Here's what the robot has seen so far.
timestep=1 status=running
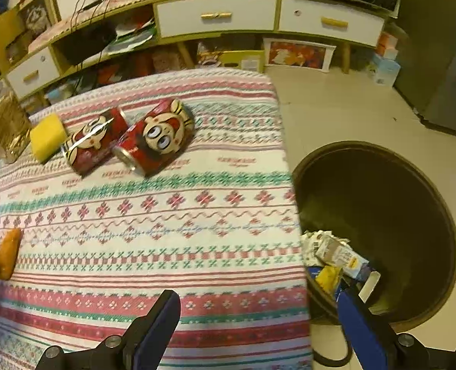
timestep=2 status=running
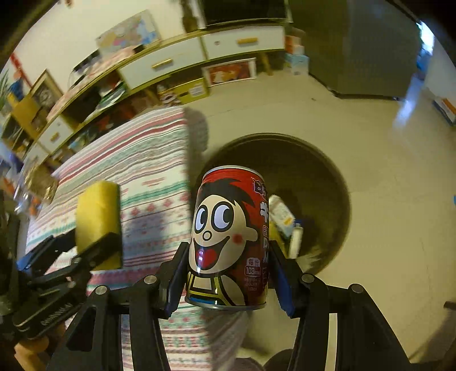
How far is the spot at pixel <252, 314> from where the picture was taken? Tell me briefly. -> 41.6 centimetres, roughly.
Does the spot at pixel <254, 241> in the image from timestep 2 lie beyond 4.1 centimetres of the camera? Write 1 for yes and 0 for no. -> 1
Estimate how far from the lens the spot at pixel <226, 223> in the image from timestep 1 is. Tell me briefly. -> About 20.9 centimetres from the camera.
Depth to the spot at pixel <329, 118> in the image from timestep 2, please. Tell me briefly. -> It's about 68.1 centimetres away.
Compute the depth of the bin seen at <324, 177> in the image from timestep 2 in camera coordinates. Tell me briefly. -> That's 27.3 centimetres.
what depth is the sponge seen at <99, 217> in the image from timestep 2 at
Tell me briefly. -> It's about 12.8 centimetres away.
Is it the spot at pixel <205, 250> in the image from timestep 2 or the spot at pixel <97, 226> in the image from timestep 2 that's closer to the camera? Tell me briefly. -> The spot at pixel <205, 250> in the image from timestep 2 sits closer.
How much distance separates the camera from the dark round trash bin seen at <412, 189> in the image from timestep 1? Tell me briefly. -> Roughly 28.2 centimetres.
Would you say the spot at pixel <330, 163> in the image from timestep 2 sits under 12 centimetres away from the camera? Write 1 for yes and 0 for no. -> 0
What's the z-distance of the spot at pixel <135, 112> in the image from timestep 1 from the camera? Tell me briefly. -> Looks like 32.3 centimetres.
